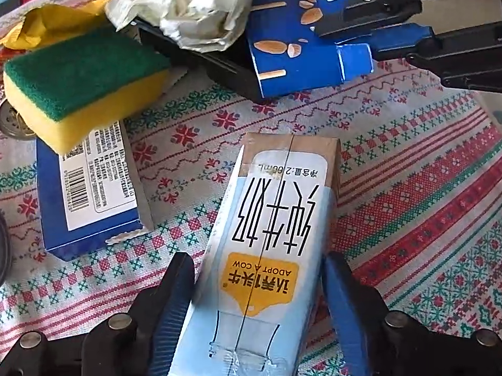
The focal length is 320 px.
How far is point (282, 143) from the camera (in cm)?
14.3
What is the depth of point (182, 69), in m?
0.218
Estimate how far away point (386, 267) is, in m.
0.168
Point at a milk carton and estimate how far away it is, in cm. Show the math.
Pixel: (265, 254)
Edges: (206, 251), (319, 279)
Span in the image = √((319 − 206)² + (279 − 251)²) = 116 px
Actual span ≈ 4.5 cm
Depth = focal length × actual span / span in the image = 320 × 4.5 / 116 = 12.4 cm
